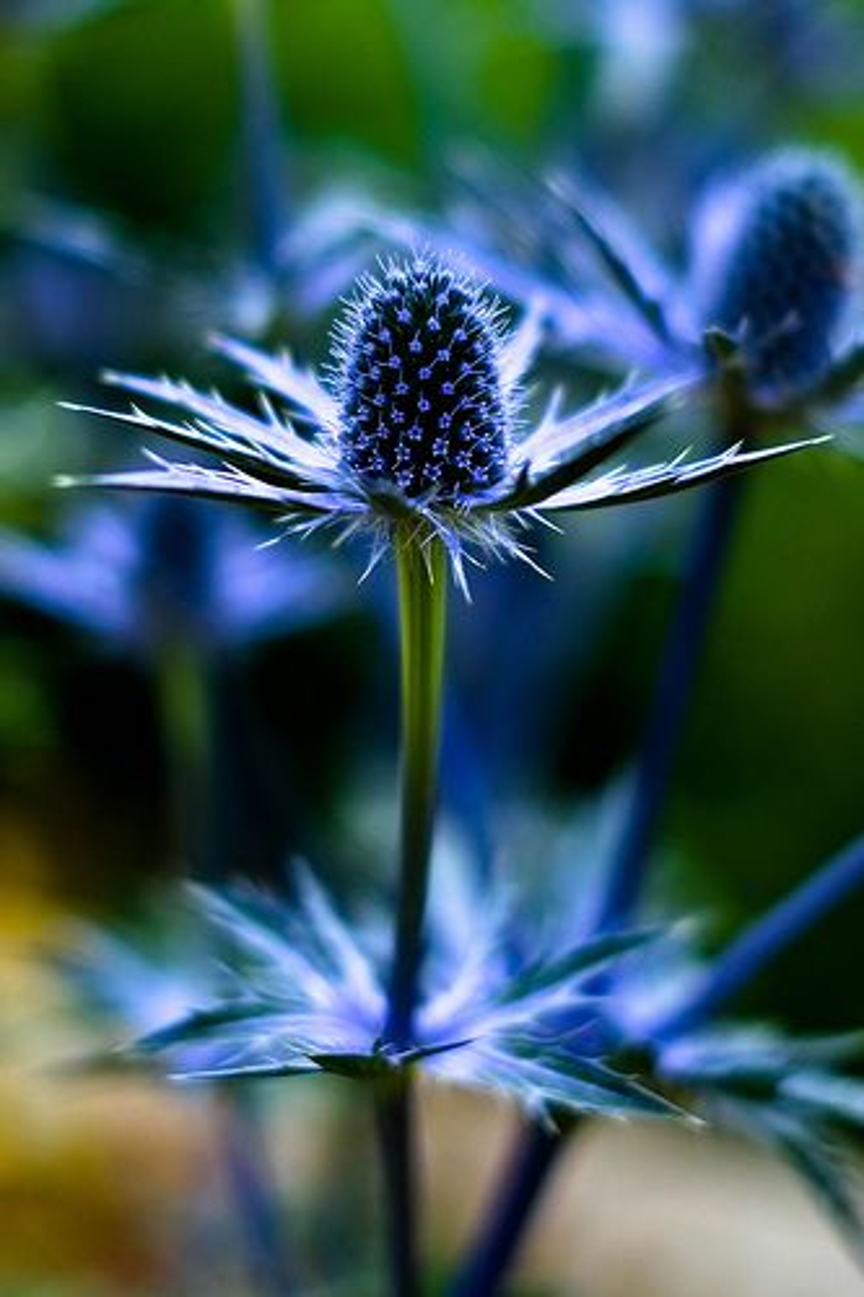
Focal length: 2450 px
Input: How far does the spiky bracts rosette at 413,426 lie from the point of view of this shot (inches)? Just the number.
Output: 10
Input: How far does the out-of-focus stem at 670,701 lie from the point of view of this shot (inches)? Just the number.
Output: 13
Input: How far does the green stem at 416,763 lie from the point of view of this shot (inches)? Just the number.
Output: 11
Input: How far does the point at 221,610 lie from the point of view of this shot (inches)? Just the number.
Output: 17
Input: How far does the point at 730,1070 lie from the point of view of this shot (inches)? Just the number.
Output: 12
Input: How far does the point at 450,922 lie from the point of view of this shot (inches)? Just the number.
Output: 14
